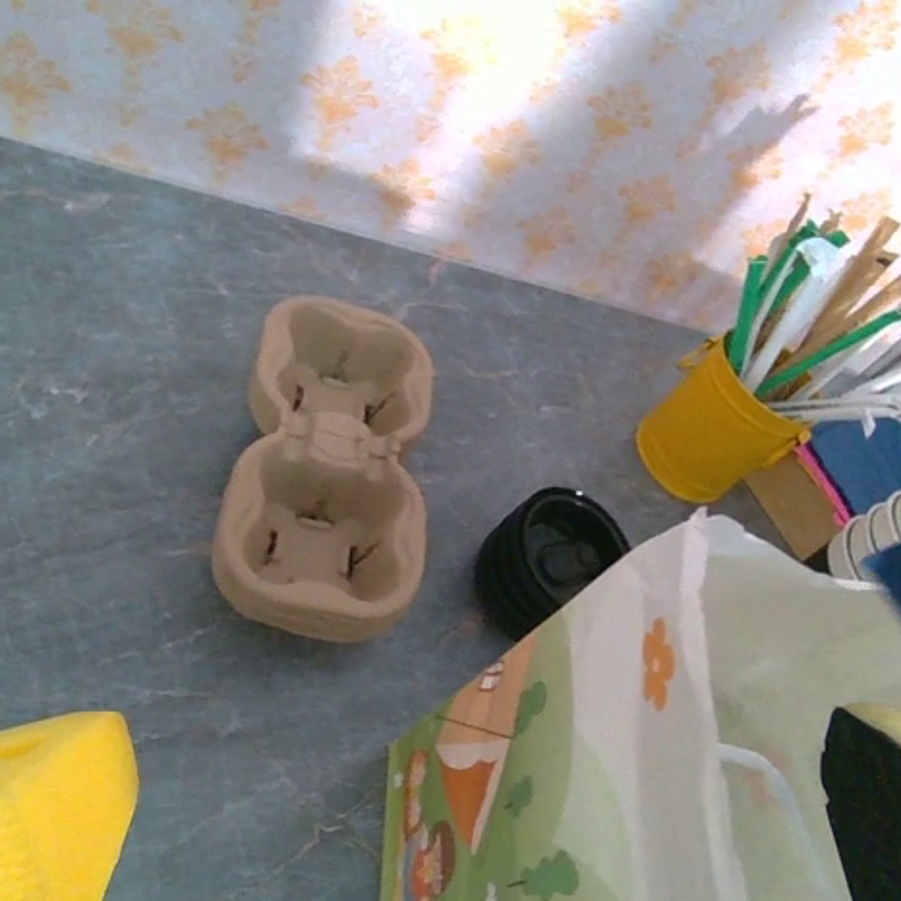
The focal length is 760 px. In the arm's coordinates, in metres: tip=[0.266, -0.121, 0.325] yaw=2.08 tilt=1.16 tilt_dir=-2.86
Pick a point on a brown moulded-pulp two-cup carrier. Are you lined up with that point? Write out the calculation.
Brown moulded-pulp two-cup carrier: at (321, 530)
Spot straight below the gripper: below the image
Offset right in the image ≈ 0.042 m
Offset up in the image ≈ 0.207 m
Image right, in the arm's axes = (cos(yaw), sin(yaw)) = (cos(2.08), sin(2.08)) = (-0.487, 0.873)
Image up, in the arm's axes = (-sin(yaw), cos(yaw)) = (-0.873, -0.487)
Move = offset right × image right + offset up × image up = 0.042 × (-0.487, 0.873) + 0.207 × (-0.873, -0.487) = (-0.201, -0.064) m
New position = tip + move = (0.266, -0.121) + (-0.201, -0.064) = (0.065, -0.185) m
Distance to move = √((-0.201)² + (-0.064)²) = 0.211 m
Lined up (within 0.02 m)? 0.211 ≥ 0.02, so no
